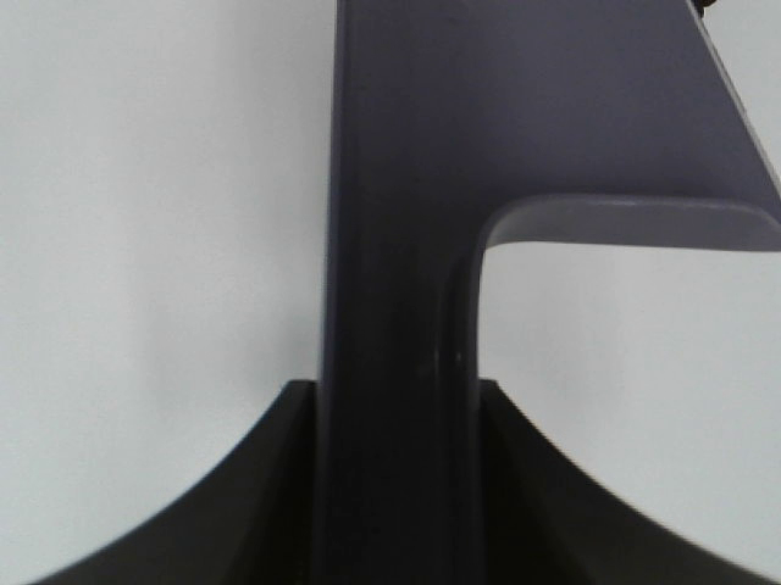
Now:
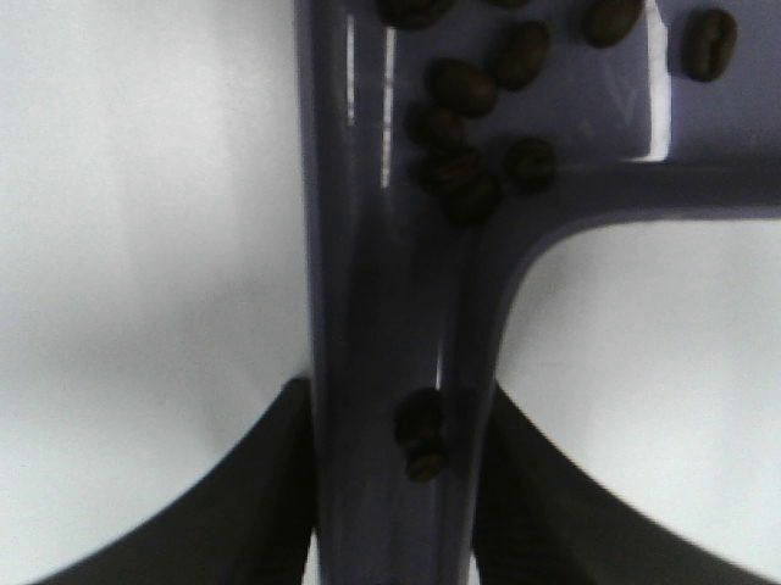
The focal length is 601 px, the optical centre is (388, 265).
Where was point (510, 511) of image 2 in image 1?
on the gripper
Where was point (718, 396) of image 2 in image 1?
[556, 430]
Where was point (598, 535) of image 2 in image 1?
on the gripper
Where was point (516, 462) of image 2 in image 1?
on the gripper
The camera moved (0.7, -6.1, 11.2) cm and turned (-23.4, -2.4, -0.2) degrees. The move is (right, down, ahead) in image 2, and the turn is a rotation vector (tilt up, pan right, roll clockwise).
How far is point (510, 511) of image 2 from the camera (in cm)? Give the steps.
In image 1: it moves with the camera, so can't triangulate
Depth ≈ 8.8 cm
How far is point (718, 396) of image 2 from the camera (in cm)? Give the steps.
In image 1: (556, 430)
Lens distortion: small
Without the rotation = (556, 430) rotated by (23.4, 2.4, 0.2) degrees = (579, 181)
Disparity in y = 181 - 396 = -215 px
Pixels from centre = 181 - 265 = -84 px
Depth = (focal length · move down - pixels from centre · move ahead) / disparity = (601 · (-6.1) - (-84) · 11.2) / (-215) = (-3666.1 - (-940.8)) / (-215) = -2725.3 / (-215) = 12.7 cm
